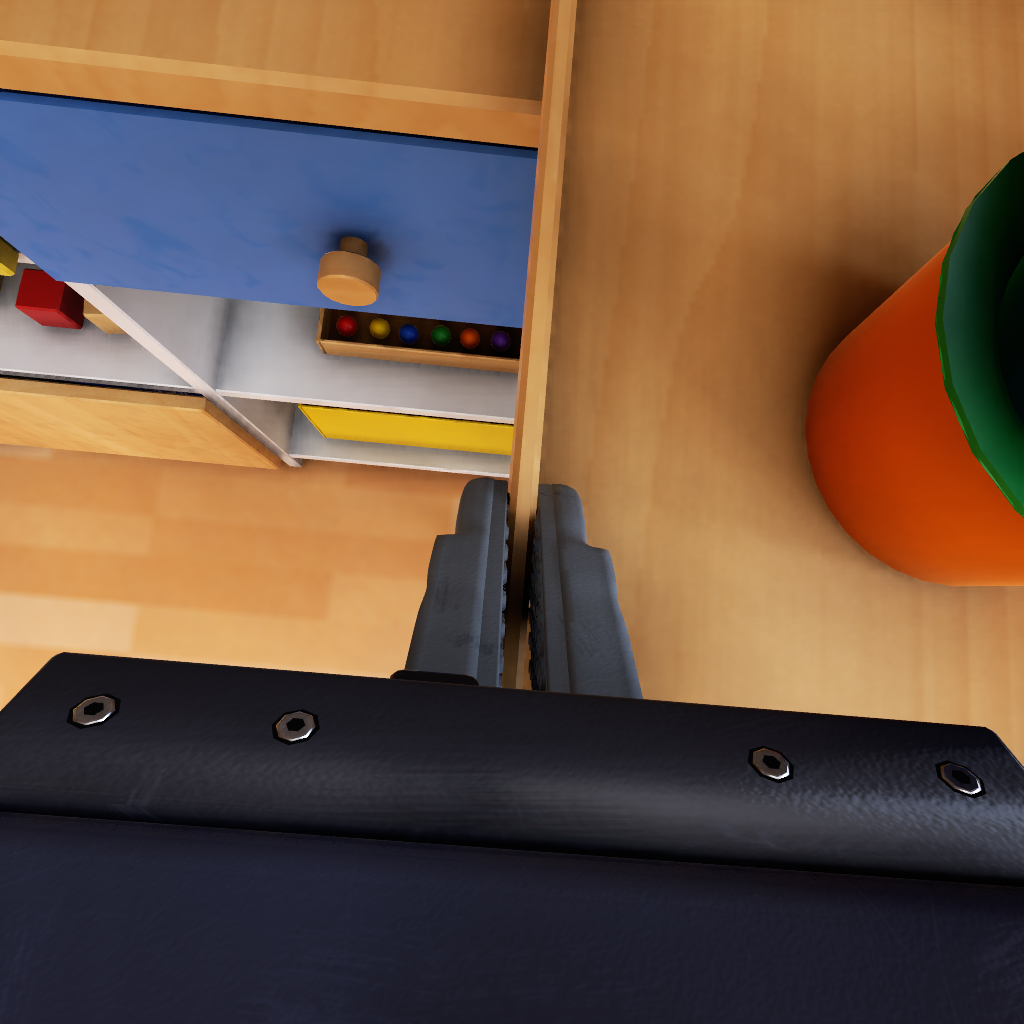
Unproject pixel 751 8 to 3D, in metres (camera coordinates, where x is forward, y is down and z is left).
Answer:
(0.204, -0.156, -0.074)

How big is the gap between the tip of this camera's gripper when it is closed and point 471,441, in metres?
0.692

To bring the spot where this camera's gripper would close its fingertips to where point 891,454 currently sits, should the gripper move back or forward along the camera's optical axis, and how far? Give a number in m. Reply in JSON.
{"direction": "back", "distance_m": 0.021}

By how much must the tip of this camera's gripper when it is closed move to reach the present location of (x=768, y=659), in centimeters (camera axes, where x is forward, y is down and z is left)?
(0.7, 3.7, -6.5)

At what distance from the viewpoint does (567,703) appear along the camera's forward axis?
0.247 ft

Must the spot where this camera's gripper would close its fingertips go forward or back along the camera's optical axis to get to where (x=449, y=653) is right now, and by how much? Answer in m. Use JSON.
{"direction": "back", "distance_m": 0.064}

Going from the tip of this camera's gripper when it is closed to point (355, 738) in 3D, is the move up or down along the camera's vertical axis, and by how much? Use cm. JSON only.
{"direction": "down", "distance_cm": 2.2}

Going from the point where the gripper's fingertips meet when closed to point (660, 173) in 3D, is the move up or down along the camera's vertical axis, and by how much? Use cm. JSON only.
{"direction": "up", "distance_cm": 10.1}

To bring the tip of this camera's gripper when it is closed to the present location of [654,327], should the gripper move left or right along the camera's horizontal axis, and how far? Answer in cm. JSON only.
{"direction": "right", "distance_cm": 3.8}

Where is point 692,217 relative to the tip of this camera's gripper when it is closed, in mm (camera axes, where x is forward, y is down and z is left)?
(28, -87, -51)

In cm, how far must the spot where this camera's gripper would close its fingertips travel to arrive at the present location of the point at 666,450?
4.7

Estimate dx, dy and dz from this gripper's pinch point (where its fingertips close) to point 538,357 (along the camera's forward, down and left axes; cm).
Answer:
(-1.2, -3.7, -0.4)

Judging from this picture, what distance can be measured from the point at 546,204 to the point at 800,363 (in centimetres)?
8.4

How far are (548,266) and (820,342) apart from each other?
8.5cm

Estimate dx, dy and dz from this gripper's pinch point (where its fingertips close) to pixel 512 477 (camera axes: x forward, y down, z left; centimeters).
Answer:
(-1.6, -0.9, 0.2)

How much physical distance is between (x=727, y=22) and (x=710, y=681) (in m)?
0.198

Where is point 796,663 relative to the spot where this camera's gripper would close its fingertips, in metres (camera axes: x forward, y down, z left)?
(0.008, 0.038, -0.072)

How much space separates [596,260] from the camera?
0.188 meters

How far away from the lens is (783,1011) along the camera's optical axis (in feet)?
0.159

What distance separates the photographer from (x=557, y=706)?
75mm
